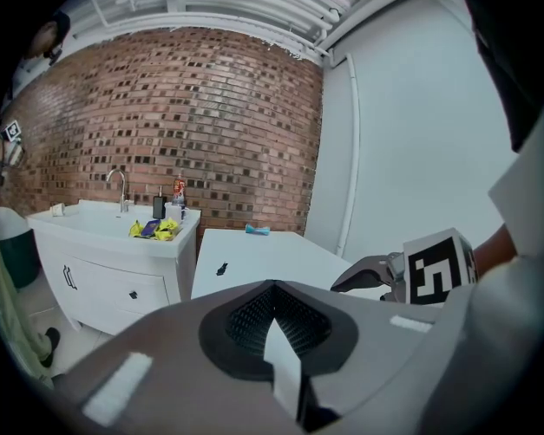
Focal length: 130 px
(1) Depth estimate for the spot at (231, 131), please.
Solution: 75.3 cm or so.
(2) Find the depth of the spot at (216, 133).
Solution: Around 72.4 cm.
(3) Find out if the spot at (237, 96) is farther than 50 cm from the camera
Solution: yes
(4) Estimate the true distance between the spot at (237, 96) and the spot at (216, 133).
Solution: Roughly 32.8 cm in a straight line.
(5) How distant is the spot at (231, 131) from the spot at (291, 227)?
Solution: It's about 85.0 cm.
